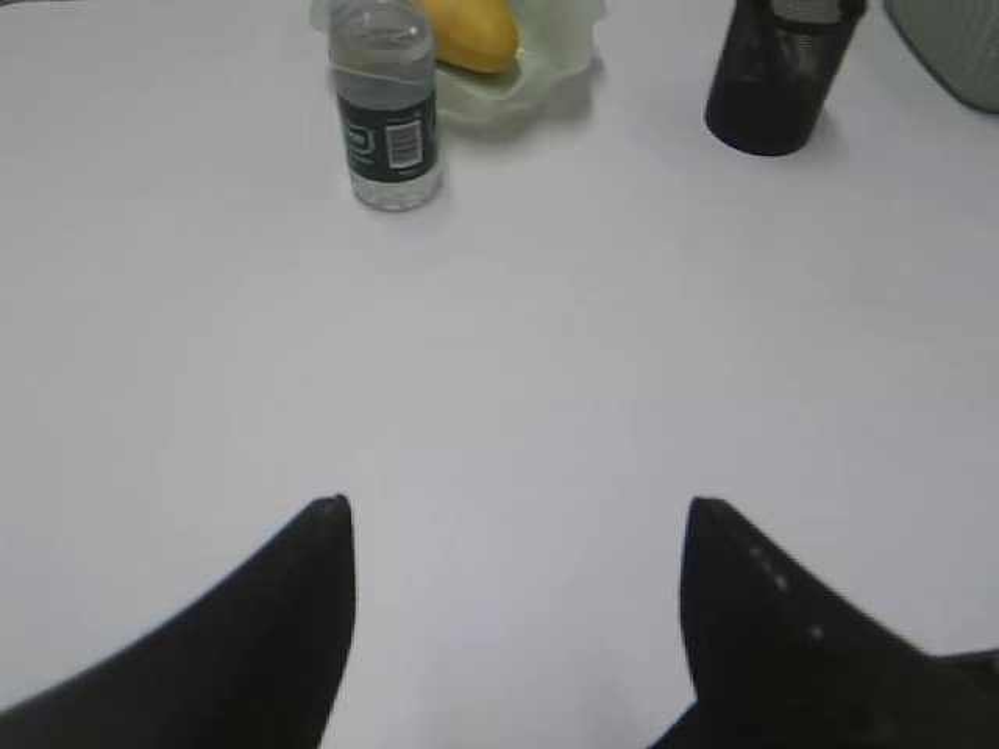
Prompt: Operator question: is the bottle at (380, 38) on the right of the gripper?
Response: no

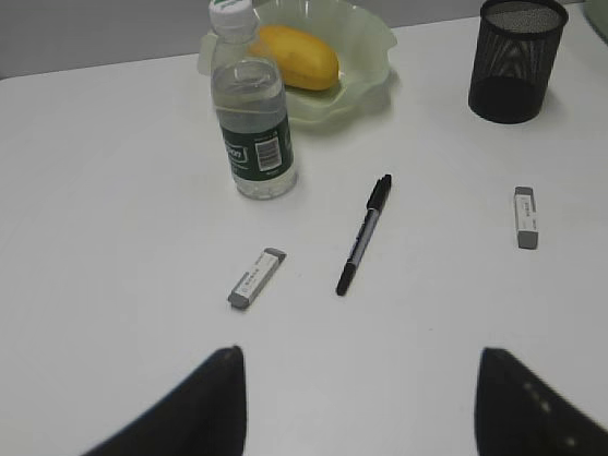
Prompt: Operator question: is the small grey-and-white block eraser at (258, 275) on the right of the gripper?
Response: no

